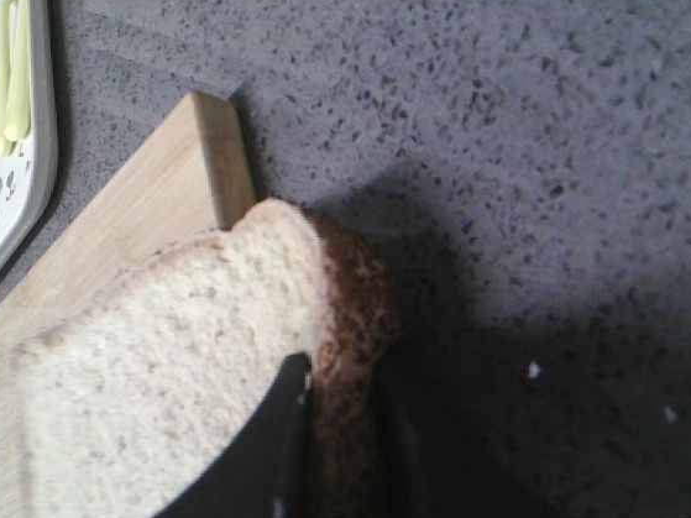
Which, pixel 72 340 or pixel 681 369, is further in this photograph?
pixel 72 340

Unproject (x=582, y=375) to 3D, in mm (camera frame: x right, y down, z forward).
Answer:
(43, 21, 113)

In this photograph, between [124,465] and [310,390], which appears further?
[124,465]

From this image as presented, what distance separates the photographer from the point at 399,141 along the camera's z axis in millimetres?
150

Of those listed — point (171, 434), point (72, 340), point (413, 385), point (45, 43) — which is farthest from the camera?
point (45, 43)

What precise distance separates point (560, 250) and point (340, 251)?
1.67 inches

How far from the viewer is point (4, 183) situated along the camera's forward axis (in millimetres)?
351

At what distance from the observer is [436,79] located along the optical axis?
144mm

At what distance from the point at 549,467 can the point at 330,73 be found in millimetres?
115

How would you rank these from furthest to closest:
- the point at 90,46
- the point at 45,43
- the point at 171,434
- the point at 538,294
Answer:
the point at 45,43, the point at 90,46, the point at 171,434, the point at 538,294

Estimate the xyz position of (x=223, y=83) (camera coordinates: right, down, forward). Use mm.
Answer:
(-43, -61, 209)

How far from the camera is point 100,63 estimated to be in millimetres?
288

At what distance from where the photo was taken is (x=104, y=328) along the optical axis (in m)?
0.168

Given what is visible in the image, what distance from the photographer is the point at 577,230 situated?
4.59 inches

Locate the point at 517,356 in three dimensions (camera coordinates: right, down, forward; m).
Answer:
(0.034, 0.019, 0.122)

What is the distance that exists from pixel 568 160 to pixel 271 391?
0.072 m

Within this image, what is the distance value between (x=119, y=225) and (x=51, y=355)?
4.9cm

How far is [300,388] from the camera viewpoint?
0.099 metres

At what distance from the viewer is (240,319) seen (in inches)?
5.10

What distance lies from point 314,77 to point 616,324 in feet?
0.356

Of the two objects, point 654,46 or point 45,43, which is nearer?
point 654,46

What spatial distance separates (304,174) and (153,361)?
6.5 centimetres

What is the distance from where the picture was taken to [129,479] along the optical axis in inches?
5.98
